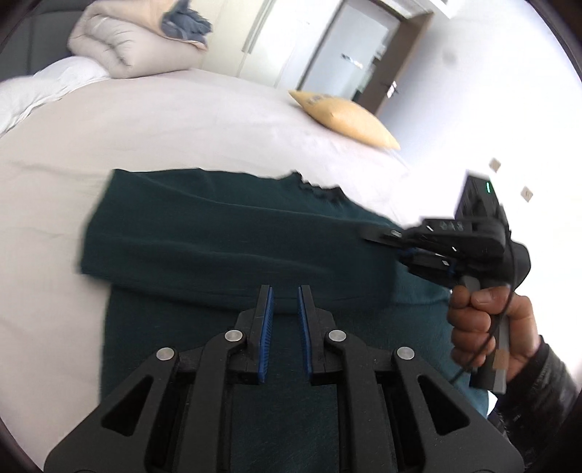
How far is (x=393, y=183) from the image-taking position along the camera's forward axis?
2.112ft

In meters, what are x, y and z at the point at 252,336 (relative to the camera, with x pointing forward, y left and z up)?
(0.077, 0.012, -0.037)

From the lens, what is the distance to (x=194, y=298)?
15.4 cm

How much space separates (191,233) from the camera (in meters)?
0.186

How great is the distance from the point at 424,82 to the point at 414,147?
3.226 feet

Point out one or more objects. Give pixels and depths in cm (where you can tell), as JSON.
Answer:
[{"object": "folded beige duvet", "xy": [131, 43]}, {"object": "yellow pillow", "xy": [346, 116], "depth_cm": 72.5}, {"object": "blue-grey garment", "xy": [185, 24]}, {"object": "pale bed sheet", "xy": [181, 120], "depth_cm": 40.4}, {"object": "dark green knit sweater", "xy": [226, 233]}]

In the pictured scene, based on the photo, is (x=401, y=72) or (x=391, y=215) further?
(x=401, y=72)

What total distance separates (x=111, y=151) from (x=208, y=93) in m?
0.559

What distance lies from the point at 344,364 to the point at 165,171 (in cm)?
27.9

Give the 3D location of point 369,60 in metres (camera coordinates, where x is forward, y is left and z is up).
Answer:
(2.848, -1.453, 3.101)

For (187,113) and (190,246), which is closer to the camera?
(190,246)

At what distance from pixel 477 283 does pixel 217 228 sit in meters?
0.228

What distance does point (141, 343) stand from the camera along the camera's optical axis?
11.8 centimetres

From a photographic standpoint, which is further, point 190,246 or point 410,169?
point 410,169

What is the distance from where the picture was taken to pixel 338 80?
306.0 centimetres

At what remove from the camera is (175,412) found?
0.048 m

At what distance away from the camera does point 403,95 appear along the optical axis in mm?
2235

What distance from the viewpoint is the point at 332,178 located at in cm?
45.0
